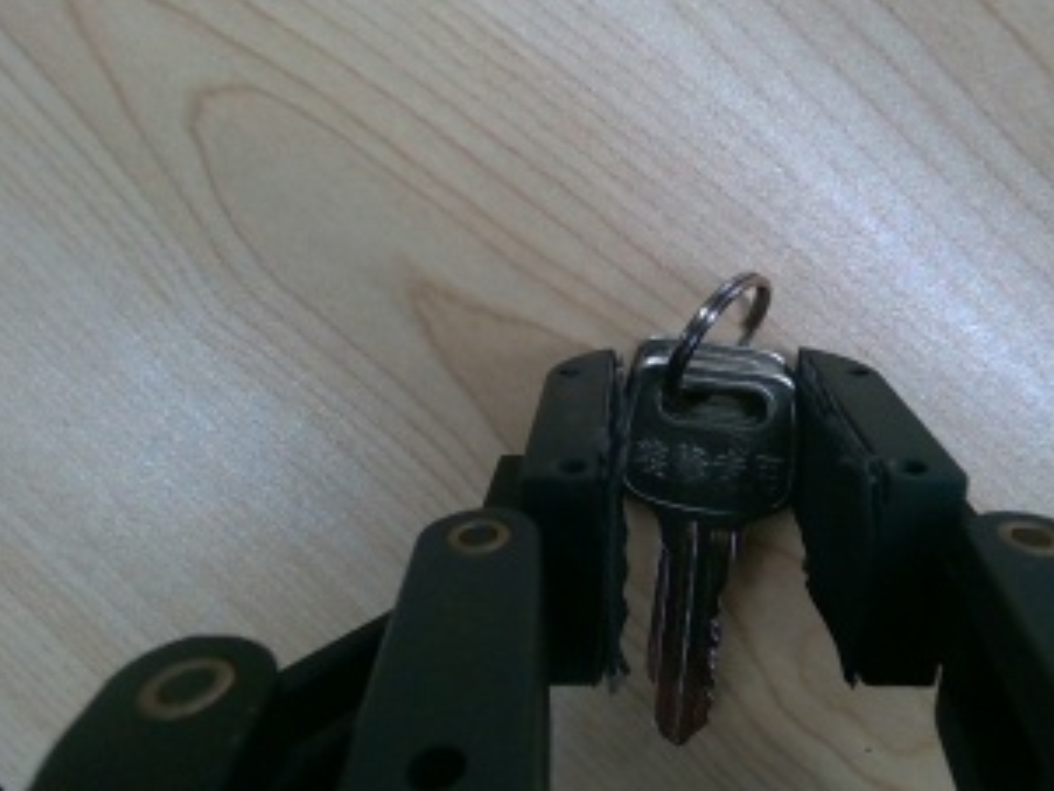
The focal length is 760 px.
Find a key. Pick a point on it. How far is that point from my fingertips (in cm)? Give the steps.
Where the fingertips would meet: at (703, 414), depth ≈ 11.2 cm
Key: at (709, 463), depth ≈ 8.6 cm
Ahead = object depth - fingertip depth = 8.6 - 11.2 = -2.6 cm
Right of the fingertips ≈ -0.1 cm
Down from the fingertips ≈ 0.4 cm
Distance = sqrt(ahead^2 + right^2 + down^2) = sqrt((-2.6)^2 + (-0.1)^2 + 0.4^2) = 2.6 cm
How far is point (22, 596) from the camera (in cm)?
11.6
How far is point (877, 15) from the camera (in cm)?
10.8
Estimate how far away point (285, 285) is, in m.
0.112
